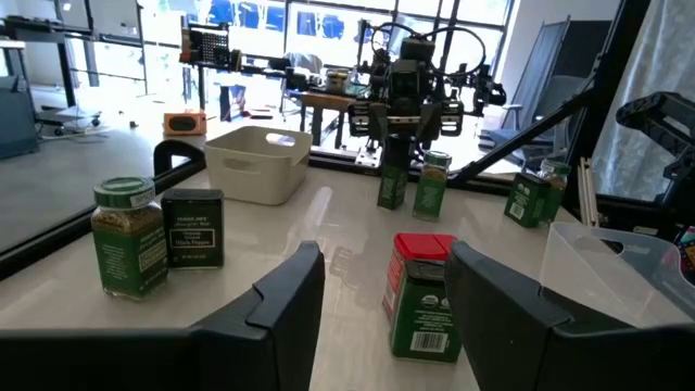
Prompt: If the image were rotated 180 degrees in its own plane, which side of the red lid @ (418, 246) would the green-lidded jar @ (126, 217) be on, right or left?
Response: Right.

Prompt: Printed on a clear overhead transparency and flipped over, which side of the red lid would the green-lidded jar show up on, right or left?
Response: Right.

